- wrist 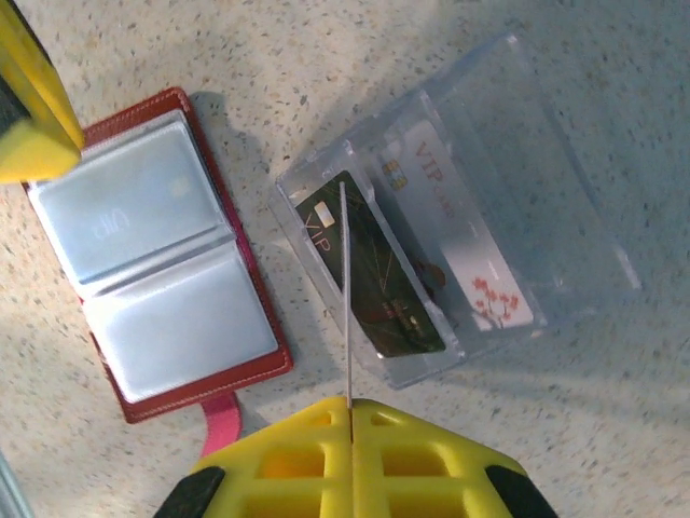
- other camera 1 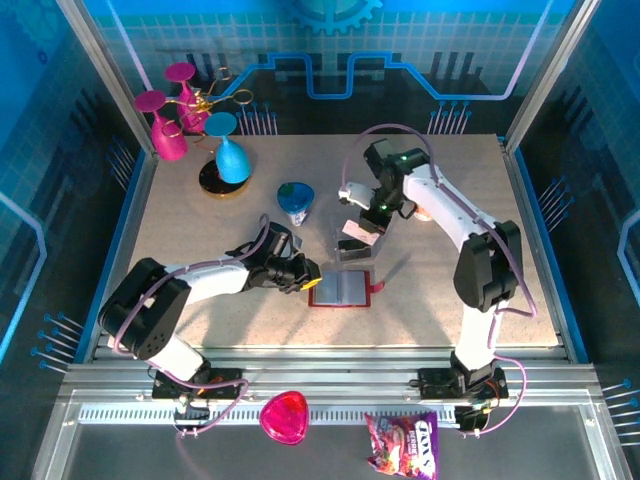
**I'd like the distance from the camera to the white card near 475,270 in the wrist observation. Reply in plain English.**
167 millimetres.

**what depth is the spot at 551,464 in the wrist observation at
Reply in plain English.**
I'd say 224 millimetres.

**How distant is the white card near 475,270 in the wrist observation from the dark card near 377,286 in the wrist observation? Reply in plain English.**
Around 42 millimetres.

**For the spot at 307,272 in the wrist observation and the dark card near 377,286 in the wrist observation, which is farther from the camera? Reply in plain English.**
That would be the spot at 307,272 in the wrist observation.

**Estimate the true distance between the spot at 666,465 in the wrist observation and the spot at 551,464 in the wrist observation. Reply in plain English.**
Looks like 57 millimetres.

